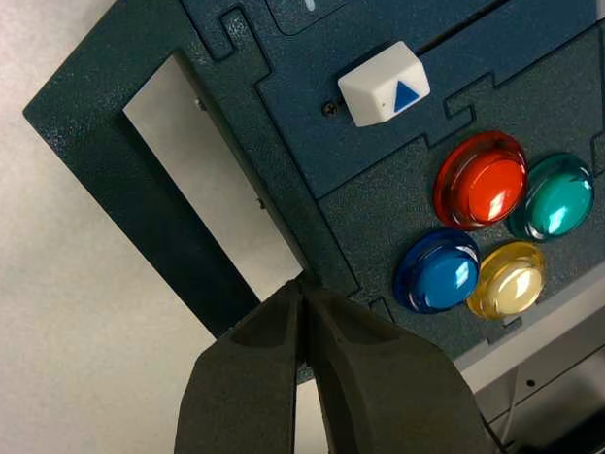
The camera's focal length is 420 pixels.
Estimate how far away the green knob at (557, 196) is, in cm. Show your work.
Actual span ≈ 2.9 cm
Edges: (539, 240), (574, 157)
Span in the image = √((574 - 539)² + (240 - 157)²) = 90 px
Depth = focal length × actual span / span in the image = 420 × 2.9 / 90 = 13.5 cm
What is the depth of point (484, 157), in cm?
12.2
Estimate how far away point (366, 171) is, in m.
0.121
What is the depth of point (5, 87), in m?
0.156
